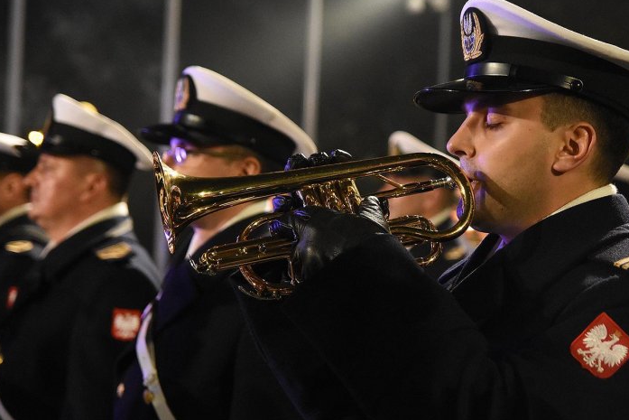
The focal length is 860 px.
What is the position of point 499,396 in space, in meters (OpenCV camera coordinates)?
(0.29, 0.29, 1.31)

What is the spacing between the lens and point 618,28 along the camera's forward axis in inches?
161

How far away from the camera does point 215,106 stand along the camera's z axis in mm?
2972

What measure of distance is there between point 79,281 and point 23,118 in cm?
366

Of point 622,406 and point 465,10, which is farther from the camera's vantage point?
point 465,10

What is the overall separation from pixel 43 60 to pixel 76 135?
3.08 meters

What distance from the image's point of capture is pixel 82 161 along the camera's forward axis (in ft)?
12.2

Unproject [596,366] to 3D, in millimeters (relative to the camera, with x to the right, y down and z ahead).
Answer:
(452, 250, 1359)

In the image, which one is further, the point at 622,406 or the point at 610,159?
the point at 610,159

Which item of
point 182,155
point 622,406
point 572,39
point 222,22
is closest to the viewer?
point 622,406

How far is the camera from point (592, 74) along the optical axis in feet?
5.26

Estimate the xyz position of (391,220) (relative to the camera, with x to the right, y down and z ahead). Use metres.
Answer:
(0.16, 0.02, 1.77)

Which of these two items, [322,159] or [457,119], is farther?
[457,119]

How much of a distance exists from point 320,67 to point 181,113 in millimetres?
3067

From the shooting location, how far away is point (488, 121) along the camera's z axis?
1.66 metres

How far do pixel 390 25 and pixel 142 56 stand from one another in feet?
6.31

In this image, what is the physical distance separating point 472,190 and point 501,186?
0.05 meters

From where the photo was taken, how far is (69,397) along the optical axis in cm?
292

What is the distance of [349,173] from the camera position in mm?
1599

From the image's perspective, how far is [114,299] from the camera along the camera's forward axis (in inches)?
121

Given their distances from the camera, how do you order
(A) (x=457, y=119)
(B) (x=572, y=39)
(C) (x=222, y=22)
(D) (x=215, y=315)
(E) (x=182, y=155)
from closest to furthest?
1. (B) (x=572, y=39)
2. (D) (x=215, y=315)
3. (E) (x=182, y=155)
4. (A) (x=457, y=119)
5. (C) (x=222, y=22)

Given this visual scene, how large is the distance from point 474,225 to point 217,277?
1.09 metres

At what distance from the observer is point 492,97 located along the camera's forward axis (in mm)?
1654
